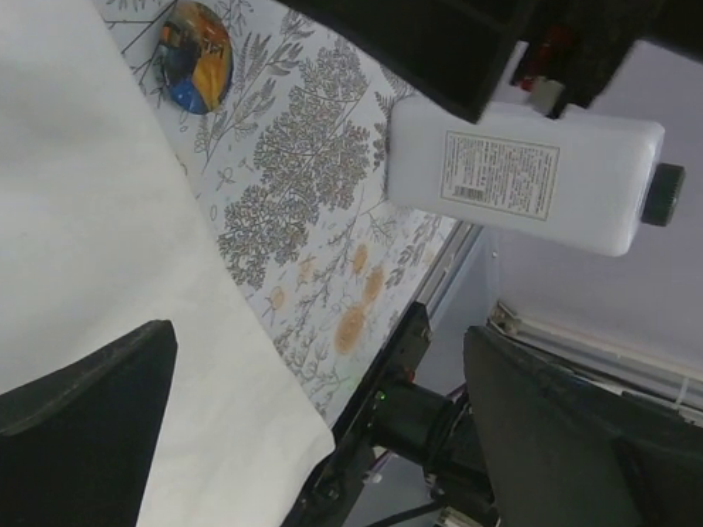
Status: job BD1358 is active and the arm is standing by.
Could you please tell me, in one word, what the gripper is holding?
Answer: Nothing
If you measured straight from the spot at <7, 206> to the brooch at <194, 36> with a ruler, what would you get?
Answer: About 0.098 metres.
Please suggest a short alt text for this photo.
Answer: Robot gripper above a plant-patterned tabletop
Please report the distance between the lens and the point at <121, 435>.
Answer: About 0.106 metres.
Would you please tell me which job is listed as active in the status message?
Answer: The active job is BD1358.
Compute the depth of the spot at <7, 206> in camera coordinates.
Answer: About 0.177 metres.
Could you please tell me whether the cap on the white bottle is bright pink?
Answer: No, the cap on the white bottle is dark.
